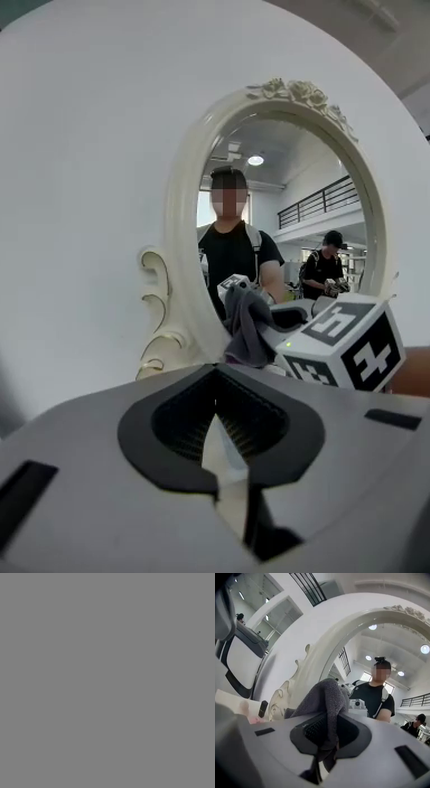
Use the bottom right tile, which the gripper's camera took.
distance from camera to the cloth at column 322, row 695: 4.0 in.
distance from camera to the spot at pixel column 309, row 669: 5.7 in.
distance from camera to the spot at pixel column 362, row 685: 21.7 in.
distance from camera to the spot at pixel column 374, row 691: 17.4 in.
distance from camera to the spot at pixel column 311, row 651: 6.5 in.
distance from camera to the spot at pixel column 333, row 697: 3.7 in.
